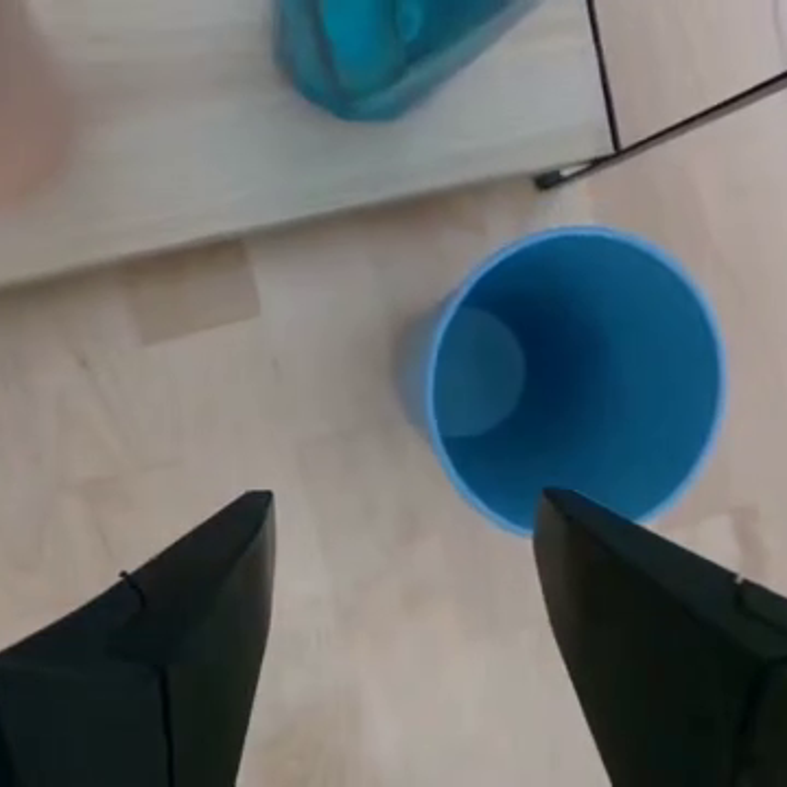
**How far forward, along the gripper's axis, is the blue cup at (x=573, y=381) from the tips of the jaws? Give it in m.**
0.138 meters

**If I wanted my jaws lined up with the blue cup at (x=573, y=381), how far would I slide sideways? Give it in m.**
0.073 meters to the right

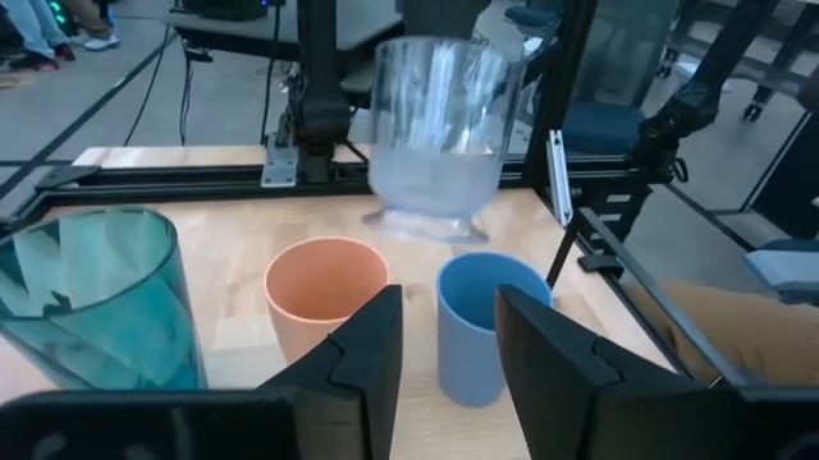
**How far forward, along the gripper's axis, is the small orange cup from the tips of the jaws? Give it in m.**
0.173 meters

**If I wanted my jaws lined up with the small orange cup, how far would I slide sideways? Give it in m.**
0.074 meters to the left

